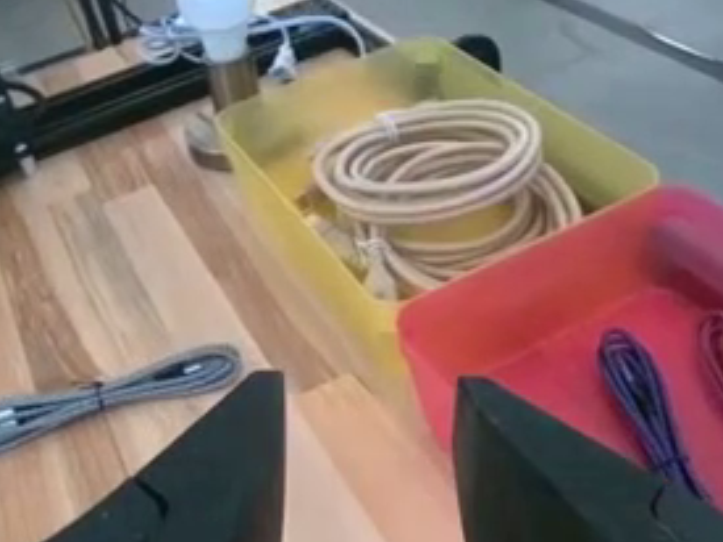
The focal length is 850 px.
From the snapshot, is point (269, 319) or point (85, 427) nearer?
point (85, 427)

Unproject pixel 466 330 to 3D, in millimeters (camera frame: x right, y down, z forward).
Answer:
(54, 31, 455)

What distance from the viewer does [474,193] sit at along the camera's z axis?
499 millimetres

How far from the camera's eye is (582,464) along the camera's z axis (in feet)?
0.27

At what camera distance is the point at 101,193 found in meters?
0.67

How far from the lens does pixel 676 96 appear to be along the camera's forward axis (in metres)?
2.27

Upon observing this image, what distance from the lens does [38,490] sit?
45.0 centimetres

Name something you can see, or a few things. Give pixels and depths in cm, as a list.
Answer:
- bins (500, 335): 46.9 cm

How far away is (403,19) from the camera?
9.260 feet

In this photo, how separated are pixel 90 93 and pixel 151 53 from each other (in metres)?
0.07

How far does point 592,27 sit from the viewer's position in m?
2.60

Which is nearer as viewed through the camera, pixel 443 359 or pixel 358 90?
pixel 443 359

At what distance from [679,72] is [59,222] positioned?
6.824 ft

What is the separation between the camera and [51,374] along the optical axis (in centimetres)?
51.8

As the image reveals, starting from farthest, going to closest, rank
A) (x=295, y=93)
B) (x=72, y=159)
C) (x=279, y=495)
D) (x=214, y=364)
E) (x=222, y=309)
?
1. (x=72, y=159)
2. (x=295, y=93)
3. (x=222, y=309)
4. (x=214, y=364)
5. (x=279, y=495)

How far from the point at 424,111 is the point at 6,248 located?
32.8 cm

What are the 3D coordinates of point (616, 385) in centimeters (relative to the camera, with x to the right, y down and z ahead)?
(12.8, 5.8, 44.9)

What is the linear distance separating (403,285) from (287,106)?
0.20 meters
